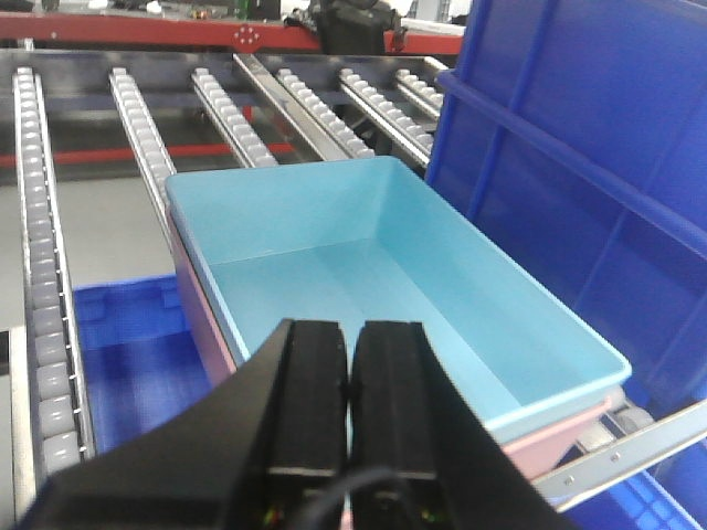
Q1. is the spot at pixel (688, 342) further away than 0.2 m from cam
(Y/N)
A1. Y

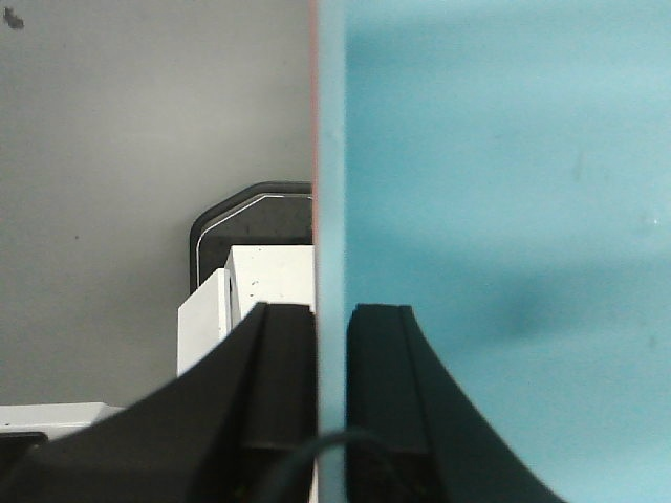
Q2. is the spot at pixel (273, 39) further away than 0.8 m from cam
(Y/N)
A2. Y

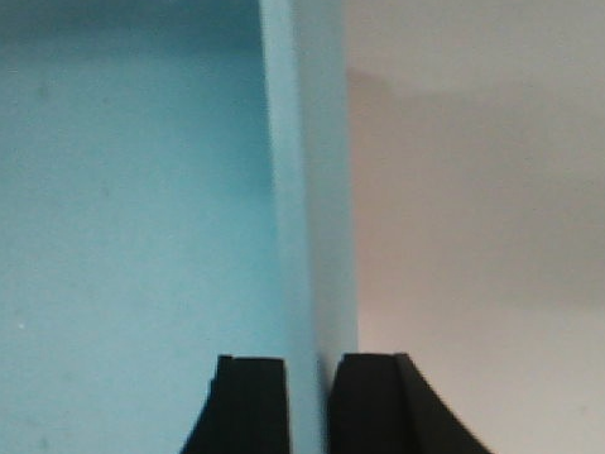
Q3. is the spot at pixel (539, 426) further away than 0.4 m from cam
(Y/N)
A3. N

